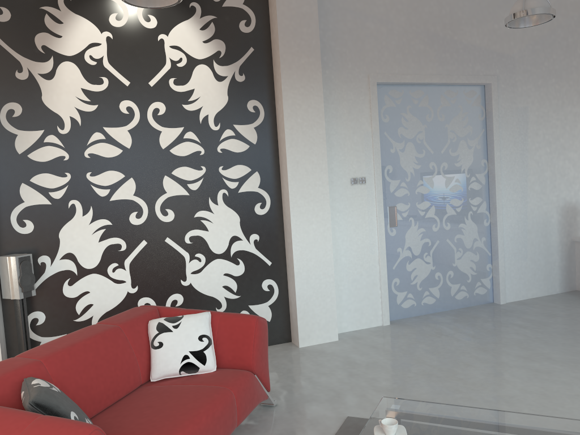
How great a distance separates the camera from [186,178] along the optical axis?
442cm

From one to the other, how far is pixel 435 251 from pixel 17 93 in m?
4.24

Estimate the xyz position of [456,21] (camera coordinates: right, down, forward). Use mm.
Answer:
(1777, -2090, 5350)

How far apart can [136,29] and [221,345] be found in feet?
9.01

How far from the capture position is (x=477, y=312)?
542cm

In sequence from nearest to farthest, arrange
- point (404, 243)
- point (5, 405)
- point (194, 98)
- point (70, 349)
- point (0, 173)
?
point (5, 405) < point (70, 349) < point (0, 173) < point (194, 98) < point (404, 243)

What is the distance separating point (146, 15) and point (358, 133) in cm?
222

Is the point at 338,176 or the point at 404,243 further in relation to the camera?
the point at 404,243

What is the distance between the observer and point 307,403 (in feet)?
11.3

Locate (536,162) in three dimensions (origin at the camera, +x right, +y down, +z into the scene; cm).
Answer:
(284, -63, 580)

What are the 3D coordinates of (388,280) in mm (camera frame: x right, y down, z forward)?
(1040, 665, 5288)

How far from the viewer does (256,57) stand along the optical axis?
181 inches

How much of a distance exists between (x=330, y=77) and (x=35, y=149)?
8.84ft

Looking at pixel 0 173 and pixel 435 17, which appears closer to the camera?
pixel 0 173

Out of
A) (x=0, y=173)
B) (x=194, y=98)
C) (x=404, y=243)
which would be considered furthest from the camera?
(x=404, y=243)

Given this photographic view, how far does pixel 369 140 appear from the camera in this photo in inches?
198

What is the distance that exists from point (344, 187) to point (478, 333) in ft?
6.15

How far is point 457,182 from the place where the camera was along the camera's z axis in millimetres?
5545

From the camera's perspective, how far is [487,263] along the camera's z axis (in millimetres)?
5728

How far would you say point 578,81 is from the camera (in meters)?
5.98

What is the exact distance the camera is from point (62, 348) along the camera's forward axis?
104 inches

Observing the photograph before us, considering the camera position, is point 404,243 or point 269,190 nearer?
point 269,190

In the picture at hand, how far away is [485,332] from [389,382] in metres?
1.48
